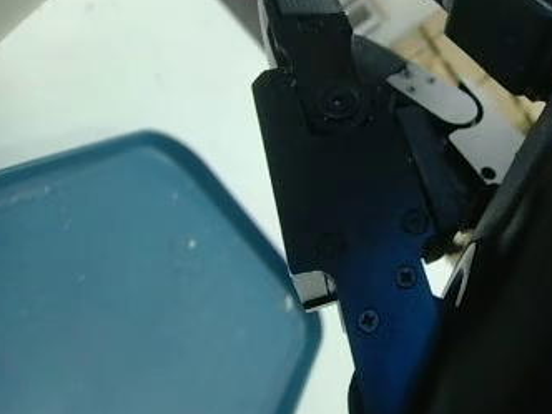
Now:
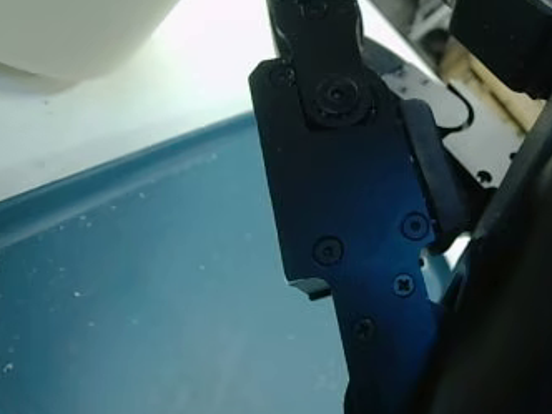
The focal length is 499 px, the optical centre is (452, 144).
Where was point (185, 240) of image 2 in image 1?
[23, 271]
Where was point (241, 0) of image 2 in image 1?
[106, 21]
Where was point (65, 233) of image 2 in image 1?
out of view
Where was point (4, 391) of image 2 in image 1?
out of view
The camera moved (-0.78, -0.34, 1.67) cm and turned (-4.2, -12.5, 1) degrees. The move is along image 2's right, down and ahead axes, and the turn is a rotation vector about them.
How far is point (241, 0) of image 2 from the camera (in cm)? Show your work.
In image 1: (106, 21)
Lens distortion: small
Corrected for the turn = (106, 21) rotated by (4.2, 12.5, -1) degrees = (241, 2)
Shift in y = 2 - 0 = 2 px, too small to triangulate
Estimated depth ~ 35.4 cm
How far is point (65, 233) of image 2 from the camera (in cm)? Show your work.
In image 1: out of view, so can't triangulate
Estimated depth ~ 16.3 cm
